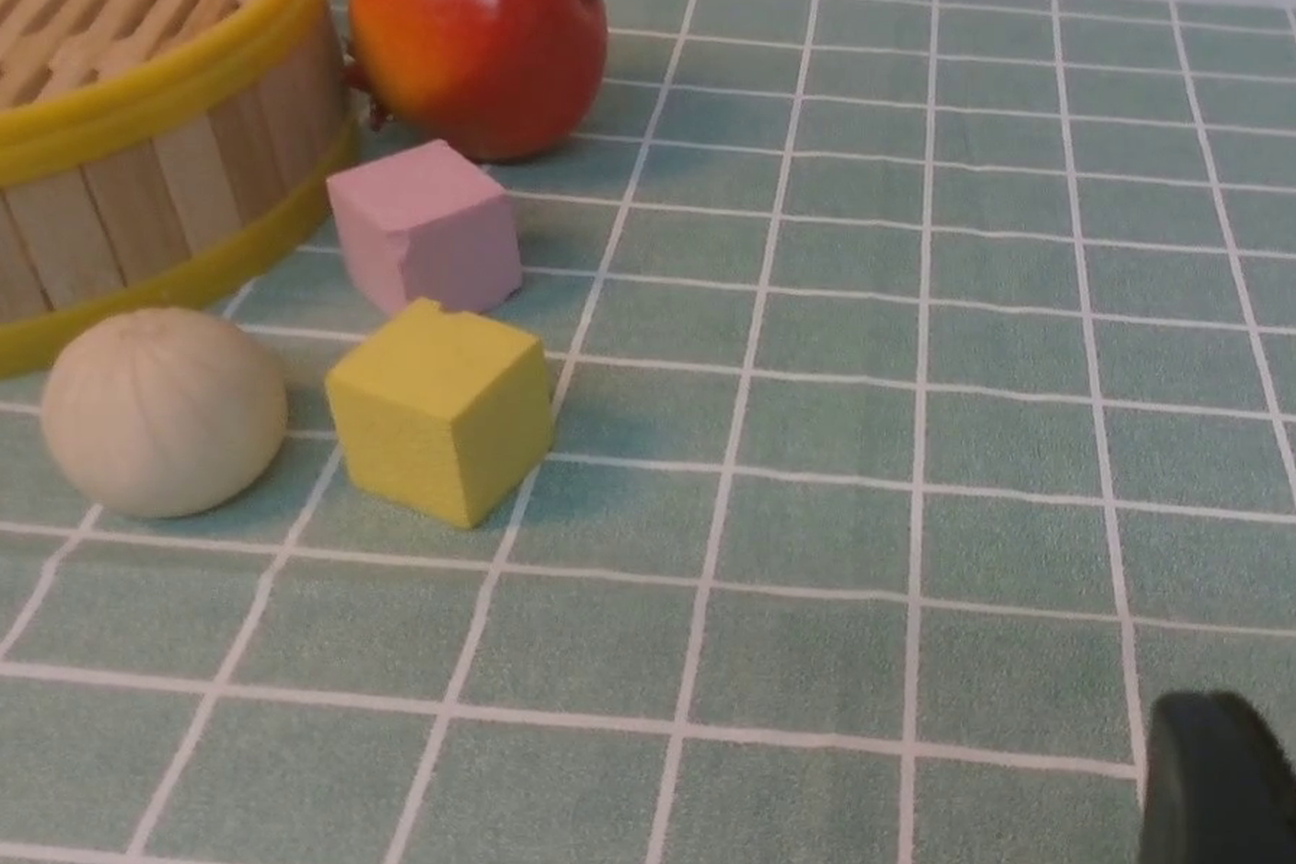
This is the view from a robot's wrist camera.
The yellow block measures 5.3 cm across.
